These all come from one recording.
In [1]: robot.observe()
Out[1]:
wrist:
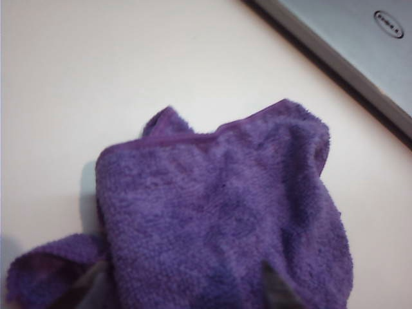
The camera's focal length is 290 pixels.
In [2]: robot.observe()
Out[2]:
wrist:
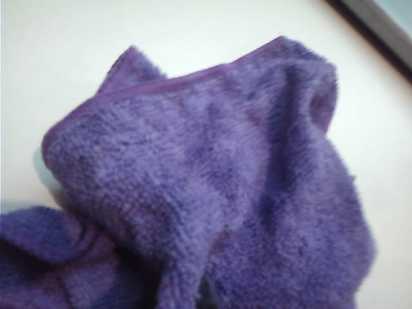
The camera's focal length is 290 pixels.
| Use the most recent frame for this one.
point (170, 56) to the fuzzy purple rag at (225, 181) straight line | 8.4 cm |
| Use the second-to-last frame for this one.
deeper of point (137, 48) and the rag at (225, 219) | point (137, 48) |
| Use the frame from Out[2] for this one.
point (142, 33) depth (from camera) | 16.3 cm |
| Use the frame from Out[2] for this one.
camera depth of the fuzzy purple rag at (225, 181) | 12.2 cm |
